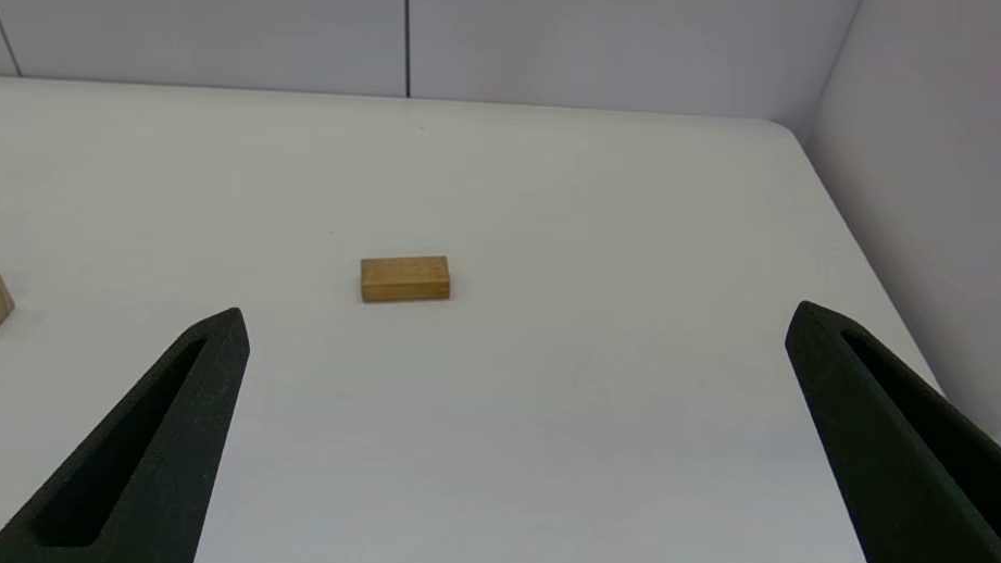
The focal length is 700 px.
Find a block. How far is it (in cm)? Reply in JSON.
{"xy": [398, 278], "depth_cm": 45.1}
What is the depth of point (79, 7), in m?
0.640
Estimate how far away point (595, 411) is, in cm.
38.9
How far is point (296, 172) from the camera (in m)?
0.569
